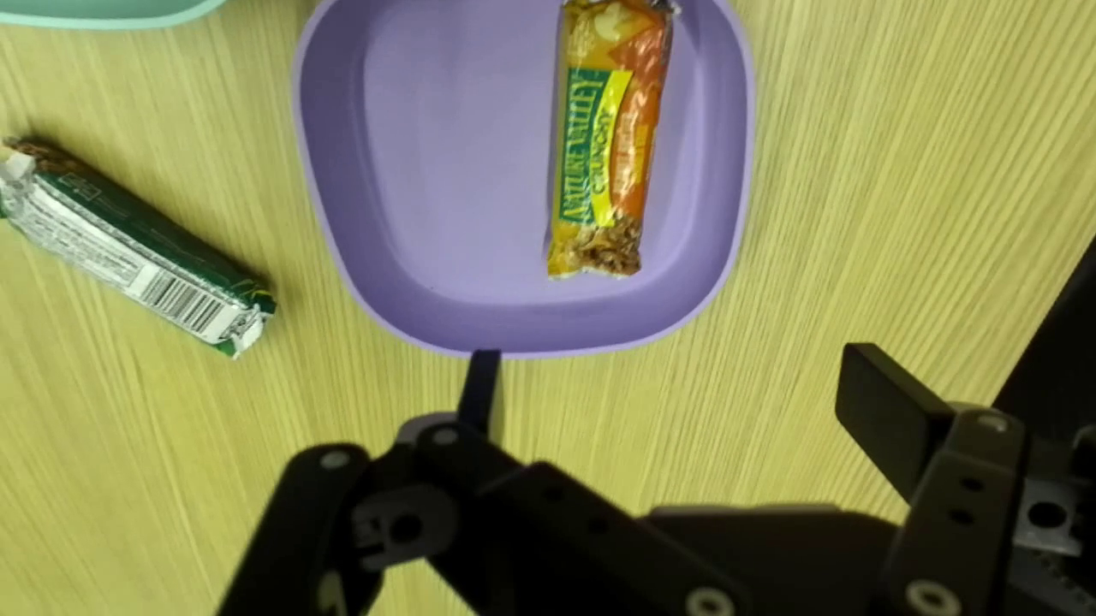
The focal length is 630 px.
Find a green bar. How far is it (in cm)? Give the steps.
Location: (141, 249)
Edges: (104, 282), (152, 206)
Span in the image = sqrt((152 - 104)**2 + (282 - 206)**2) = 90 px
Actual span ~ 4.2 cm
Distance = focal length * actual span / span in the image = 630 * 4.2 / 90 = 29.4 cm
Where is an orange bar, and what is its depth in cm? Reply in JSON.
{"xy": [608, 141], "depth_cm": 25.5}
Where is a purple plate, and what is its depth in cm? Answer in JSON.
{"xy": [454, 172], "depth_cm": 29.8}
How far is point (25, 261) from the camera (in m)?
0.33
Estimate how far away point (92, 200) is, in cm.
28.4
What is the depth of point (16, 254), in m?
0.33
